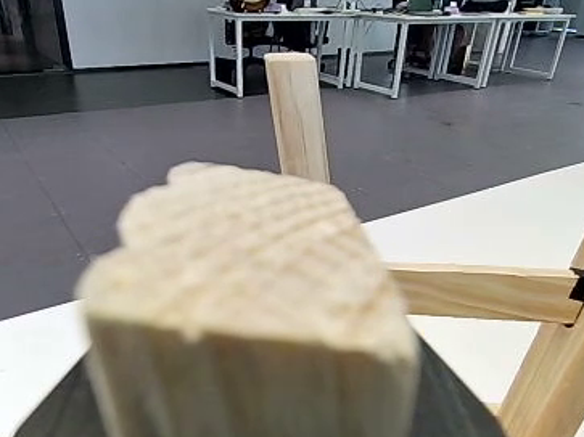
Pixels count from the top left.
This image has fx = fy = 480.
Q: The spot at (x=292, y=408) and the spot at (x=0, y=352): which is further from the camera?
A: The spot at (x=0, y=352).
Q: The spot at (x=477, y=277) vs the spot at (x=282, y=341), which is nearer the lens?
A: The spot at (x=282, y=341).
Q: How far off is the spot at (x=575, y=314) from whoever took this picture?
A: 8.2in.
